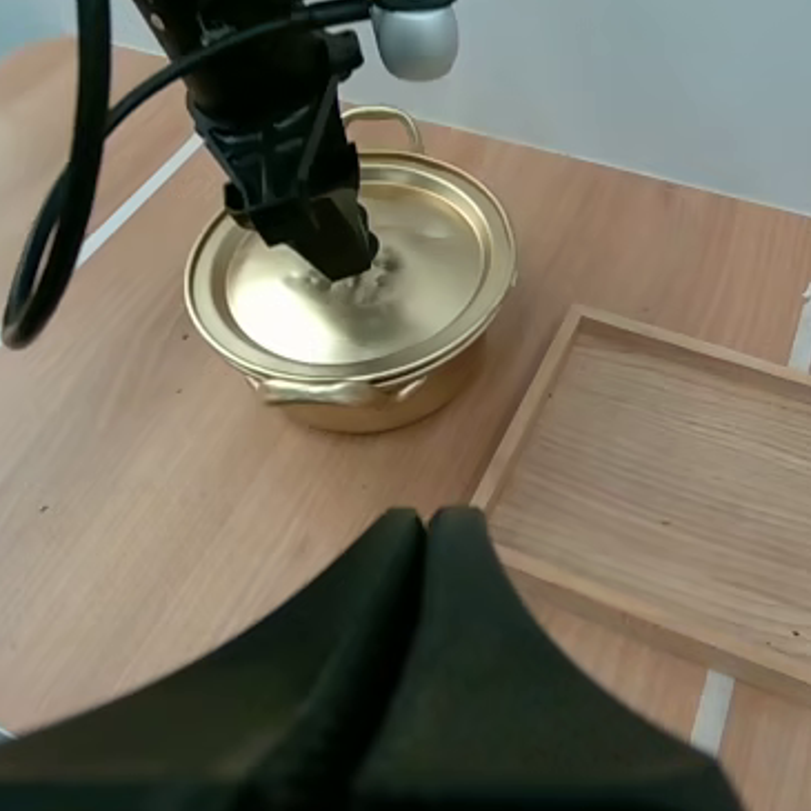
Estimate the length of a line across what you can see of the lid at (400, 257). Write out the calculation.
Actual span ~ 16.6 cm
Edge pixels: (208, 338), (505, 213)
Apparent span = sqrt((505 - 208)**2 + (338 - 213)**2) = 322 px
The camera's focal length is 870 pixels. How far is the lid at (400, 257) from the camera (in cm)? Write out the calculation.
Depth = focal length * actual span / apparent span = 870 * 16.6 / 322 = 44.9 cm
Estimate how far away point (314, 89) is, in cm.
34.1
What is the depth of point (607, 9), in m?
0.521
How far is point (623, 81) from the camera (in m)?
0.556
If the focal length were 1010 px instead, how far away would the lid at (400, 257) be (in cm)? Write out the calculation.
Depth = focal length * actual span / apparent span = 1010 * 16.6 / 322 = 52.1 cm
